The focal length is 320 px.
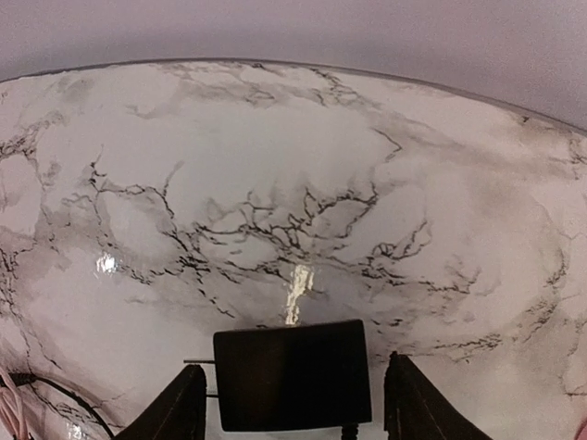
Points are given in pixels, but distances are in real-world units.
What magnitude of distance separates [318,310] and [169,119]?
4.68 inches

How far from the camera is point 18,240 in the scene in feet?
0.462

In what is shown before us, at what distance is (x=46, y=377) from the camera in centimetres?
11.7

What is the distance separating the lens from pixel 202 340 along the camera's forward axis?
12.0 cm

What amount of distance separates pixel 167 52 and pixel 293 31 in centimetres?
8.3

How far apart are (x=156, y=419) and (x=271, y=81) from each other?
6.02 inches

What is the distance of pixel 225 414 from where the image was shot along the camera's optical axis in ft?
0.291

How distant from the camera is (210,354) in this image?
0.118m

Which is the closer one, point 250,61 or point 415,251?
point 415,251

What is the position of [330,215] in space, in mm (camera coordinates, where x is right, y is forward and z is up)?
(15, 131, 2)

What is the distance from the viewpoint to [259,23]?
14.9 centimetres

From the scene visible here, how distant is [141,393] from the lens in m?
0.114

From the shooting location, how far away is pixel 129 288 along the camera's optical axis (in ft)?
0.421

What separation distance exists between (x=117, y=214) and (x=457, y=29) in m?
0.190

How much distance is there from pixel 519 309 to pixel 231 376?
12.1 cm

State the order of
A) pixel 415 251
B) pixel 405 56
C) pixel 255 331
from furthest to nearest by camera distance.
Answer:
pixel 405 56
pixel 415 251
pixel 255 331

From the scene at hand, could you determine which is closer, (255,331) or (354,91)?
(255,331)

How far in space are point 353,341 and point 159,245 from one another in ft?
0.299

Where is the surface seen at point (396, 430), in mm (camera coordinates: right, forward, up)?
(32, 80, -64)

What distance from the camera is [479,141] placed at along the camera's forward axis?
13.7 centimetres

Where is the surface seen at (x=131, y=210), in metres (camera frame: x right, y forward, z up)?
(-0.077, 0.139, 0.004)

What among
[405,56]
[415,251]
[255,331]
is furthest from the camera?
[405,56]
